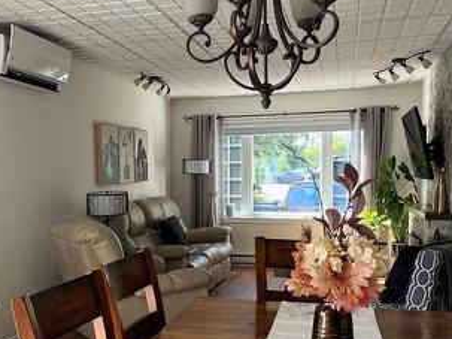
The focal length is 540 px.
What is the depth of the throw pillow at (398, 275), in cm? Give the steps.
Opposite edges: (410, 245), (390, 305)
Physical span ≈ 42.2 cm
Span in the image = √((410 - 390)² + (305 - 245)²) = 63 px
Distance = focal length × physical span / span in the image = 540 × 42.2 / 63 = 361.7 cm
